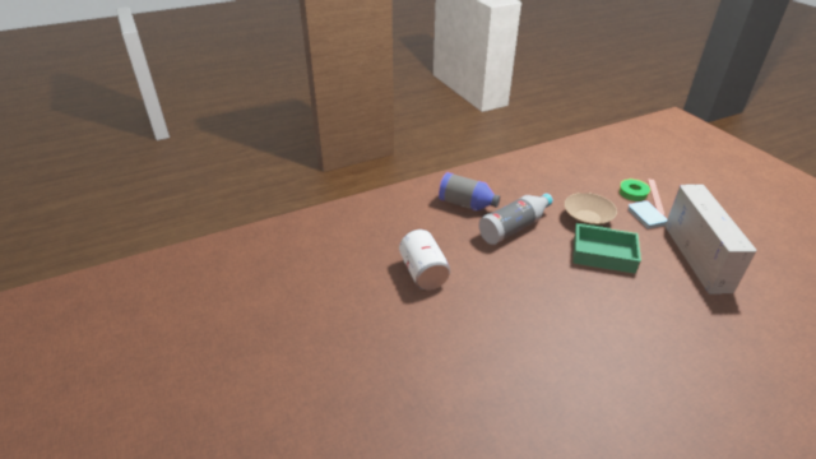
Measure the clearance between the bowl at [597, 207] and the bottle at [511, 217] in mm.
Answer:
27mm.
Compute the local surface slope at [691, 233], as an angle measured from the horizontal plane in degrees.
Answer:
90°.
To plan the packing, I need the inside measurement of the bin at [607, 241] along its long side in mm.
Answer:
120mm.
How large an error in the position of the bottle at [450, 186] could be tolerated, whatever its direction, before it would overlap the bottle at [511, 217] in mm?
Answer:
24mm.
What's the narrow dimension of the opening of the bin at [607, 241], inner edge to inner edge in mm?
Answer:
84mm.
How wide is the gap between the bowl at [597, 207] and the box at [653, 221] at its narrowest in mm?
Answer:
55mm.
